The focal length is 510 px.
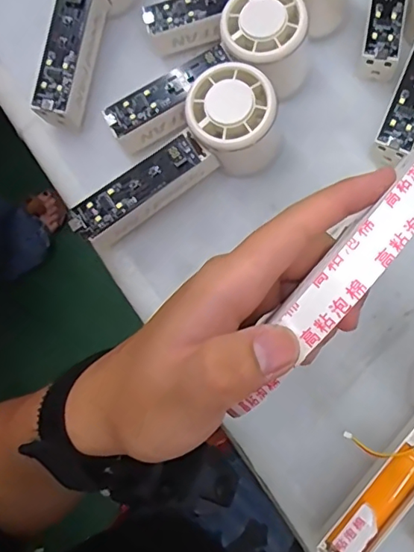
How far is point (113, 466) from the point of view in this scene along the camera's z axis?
0.242 m

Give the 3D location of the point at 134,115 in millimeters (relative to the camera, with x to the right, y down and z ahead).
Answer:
(-48, -109, 352)

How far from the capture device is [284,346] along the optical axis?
6.59 inches

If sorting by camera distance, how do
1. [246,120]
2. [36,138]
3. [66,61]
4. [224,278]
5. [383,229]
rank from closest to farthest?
[383,229]
[224,278]
[246,120]
[66,61]
[36,138]

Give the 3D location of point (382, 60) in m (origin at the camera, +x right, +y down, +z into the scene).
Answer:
(0.124, -0.153, 0.348)

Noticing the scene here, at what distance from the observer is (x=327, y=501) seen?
0.316m

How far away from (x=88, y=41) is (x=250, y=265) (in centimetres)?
27.0

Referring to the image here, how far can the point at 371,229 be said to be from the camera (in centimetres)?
16.4

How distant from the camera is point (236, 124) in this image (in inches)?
12.45

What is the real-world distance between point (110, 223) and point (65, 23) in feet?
0.494

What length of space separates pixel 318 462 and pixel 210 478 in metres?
0.100

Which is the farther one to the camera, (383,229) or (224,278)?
(224,278)

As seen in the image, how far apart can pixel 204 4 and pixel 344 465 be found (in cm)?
33.0

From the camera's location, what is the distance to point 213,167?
358 mm

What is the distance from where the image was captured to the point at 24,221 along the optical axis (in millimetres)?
1144

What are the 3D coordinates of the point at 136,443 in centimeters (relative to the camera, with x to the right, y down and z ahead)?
(-2.6, 6.3, 19.8)

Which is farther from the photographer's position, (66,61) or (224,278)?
(66,61)

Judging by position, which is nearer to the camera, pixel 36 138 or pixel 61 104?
pixel 61 104

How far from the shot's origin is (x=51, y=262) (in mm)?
1183

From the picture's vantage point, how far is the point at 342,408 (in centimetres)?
32.7

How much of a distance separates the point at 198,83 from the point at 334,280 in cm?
20.9

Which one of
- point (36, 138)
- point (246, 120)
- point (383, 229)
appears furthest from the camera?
point (36, 138)

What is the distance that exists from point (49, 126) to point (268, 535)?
15.71 inches
